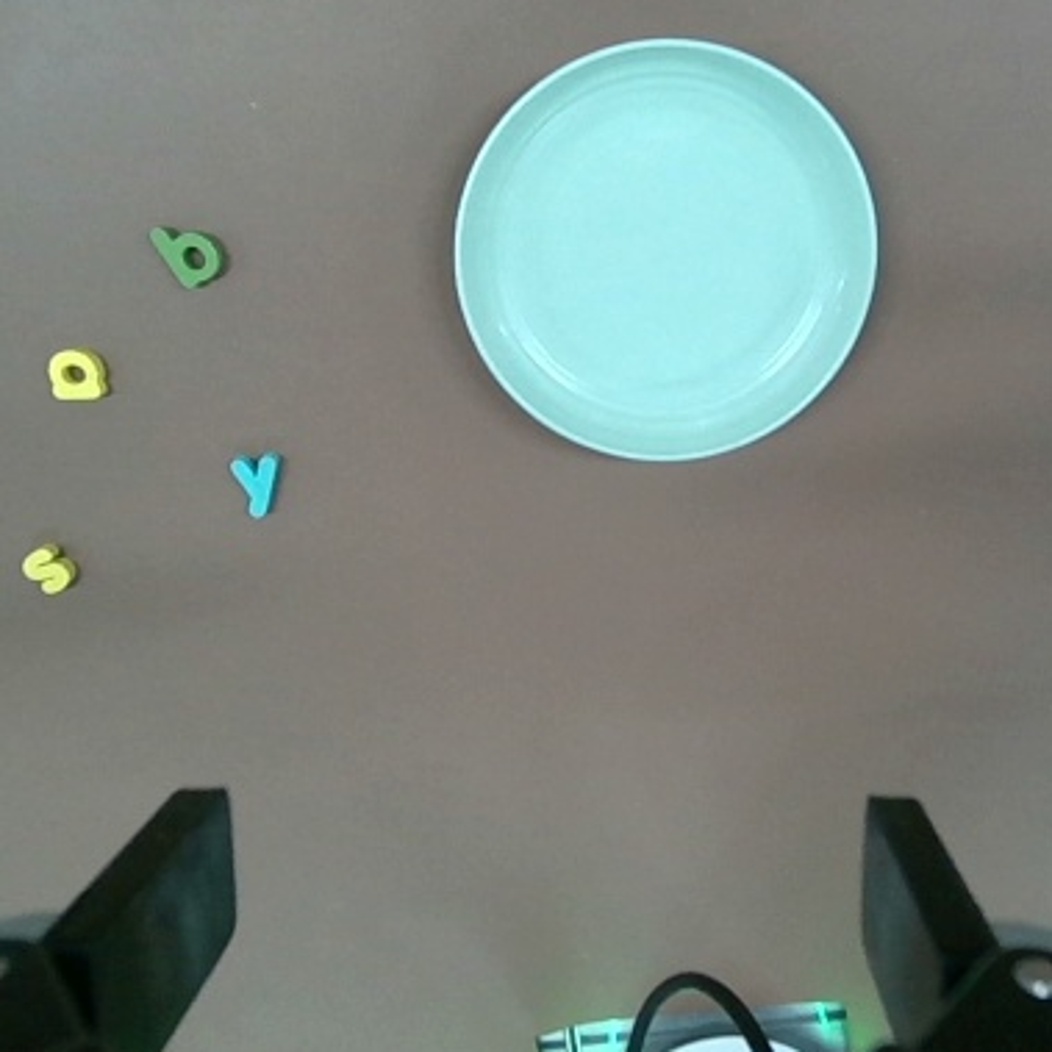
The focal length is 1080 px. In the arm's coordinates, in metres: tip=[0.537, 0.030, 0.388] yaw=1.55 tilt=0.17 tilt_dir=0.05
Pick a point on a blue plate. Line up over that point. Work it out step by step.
Blue plate: at (667, 209)
Spot straight below the gripper: (589, 332)
Gap right in the image: about 0.039 m
Gap up in the image: about 0.060 m
Image right, in the arm's axes = (cos(yaw), sin(yaw)) = (cos(1.55), sin(1.55)) = (0.021, 1.000)
Image up, in the arm's axes = (-sin(yaw), cos(yaw)) = (-1.000, 0.021)
Move = gap right * image right + gap up * image up = 0.039 * (0.021, 1.000) + 0.060 * (-1.000, 0.021) = (-0.059, 0.040) m
New position = tip + move = (0.537, 0.030) + (-0.059, 0.040) = (0.478, 0.070) m
Length of the move = sqrt((-0.059)^2 + 0.040^2) = 0.071 m
Already lined up (within 0.02 m)? 0.071 >= 0.02, so no
